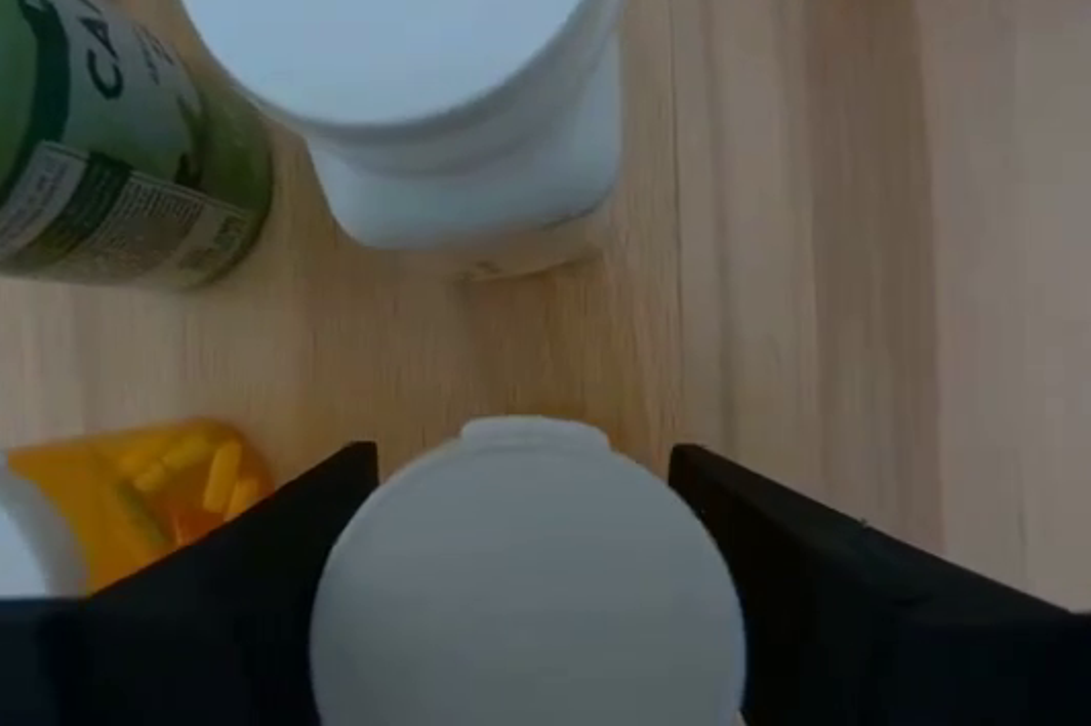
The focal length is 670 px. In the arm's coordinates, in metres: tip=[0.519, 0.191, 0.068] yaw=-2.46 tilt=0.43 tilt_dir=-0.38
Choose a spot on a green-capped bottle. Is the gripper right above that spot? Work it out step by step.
Green-capped bottle: at (35, 154)
Where the gripper would land: (537, 479)
Gap right in the picture: about -0.060 m
Gap up in the picture: about 0.046 m
Picture right, in the arm's axes = (cos(yaw), sin(yaw)) = (cos(-2.46), sin(-2.46)) = (-0.777, -0.630)
Picture up, in the arm's axes = (-sin(yaw), cos(yaw)) = (0.630, -0.777)
Move = gap right * picture right + gap up * picture up = -0.060 * (-0.777, -0.630) + 0.046 * (0.630, -0.777) = (0.076, 0.002) m
New position = tip + move = (0.519, 0.191) + (0.076, 0.002) = (0.595, 0.193) m
Length of the move = sqrt(0.076^2 + 0.002^2) = 0.076 m
Lined up (within 0.02 m)? 0.076 >= 0.02, so no
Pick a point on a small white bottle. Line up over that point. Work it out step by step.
Small white bottle: at (441, 87)
Where the gripper would land: (537, 479)
Gap right in the picture: about 0.000 m
Gap up in the picture: about 0.040 m
Picture right, in the arm's axes = (cos(yaw), sin(yaw)) = (cos(-2.46), sin(-2.46)) = (-0.777, -0.630)
Picture up, in the arm's axes = (-sin(yaw), cos(yaw)) = (0.630, -0.777)
Move = gap right * picture right + gap up * picture up = 0.000 * (-0.777, -0.630) + 0.040 * (0.630, -0.777) = (0.025, -0.031) m
New position = tip + move = (0.519, 0.191) + (0.025, -0.031) = (0.544, 0.160) m
Length of the move = sqrt(0.025^2 + (-0.031)^2) = 0.040 m
Lined up to begin with (within 0.02 m)? 0.040 >= 0.02, so no
